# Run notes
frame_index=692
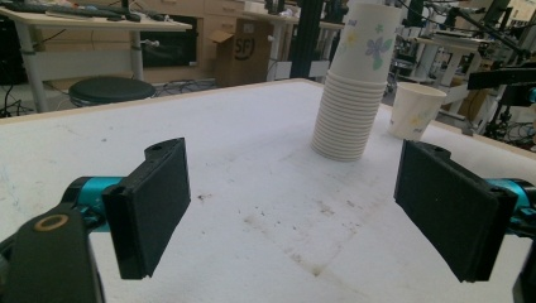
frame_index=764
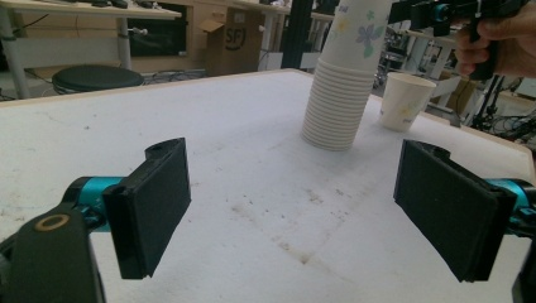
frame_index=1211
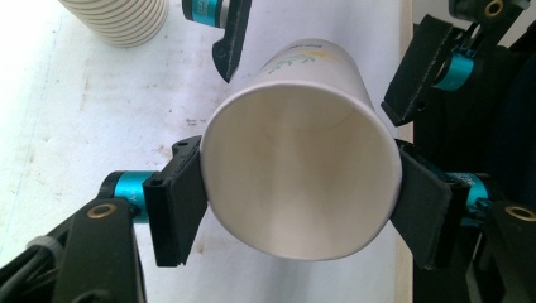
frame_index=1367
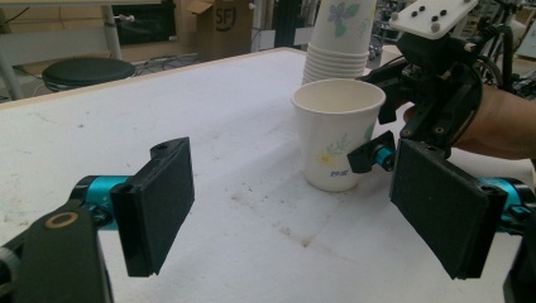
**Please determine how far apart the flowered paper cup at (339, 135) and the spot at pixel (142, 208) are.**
0.171 meters

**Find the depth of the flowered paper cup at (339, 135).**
0.214 meters

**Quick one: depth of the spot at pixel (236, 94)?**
0.424 meters

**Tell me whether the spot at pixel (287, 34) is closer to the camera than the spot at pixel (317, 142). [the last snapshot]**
Nope

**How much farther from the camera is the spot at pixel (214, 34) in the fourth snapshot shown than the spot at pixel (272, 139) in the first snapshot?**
2.124 meters

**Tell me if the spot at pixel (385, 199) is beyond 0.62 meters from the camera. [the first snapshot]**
Nope

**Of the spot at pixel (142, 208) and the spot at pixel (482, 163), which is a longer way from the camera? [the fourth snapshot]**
The spot at pixel (482, 163)

